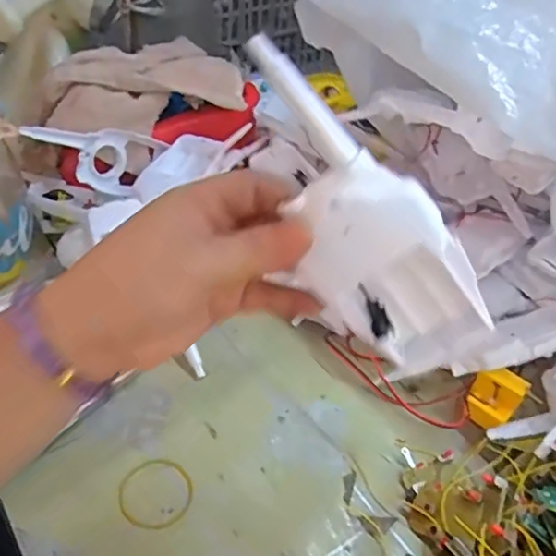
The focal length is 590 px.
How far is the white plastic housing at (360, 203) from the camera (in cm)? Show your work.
Edges: (244, 48), (475, 275)
Real span ~ 13.8 cm
Span in pixels = sqrt((475 - 244)**2 + (275 - 48)**2) = 324 px
Depth = focal length * real span / span in pixels = 590 * 13.8 / 324 = 25.1 cm
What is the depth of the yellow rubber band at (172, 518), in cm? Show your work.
Edges: (118, 494), (193, 494)
Real span ~ 5.0 cm
Span in pixels = 193 - 118 = 75 px
Depth = focal length * real span / span in pixels = 590 * 5.0 / 75 = 39.3 cm
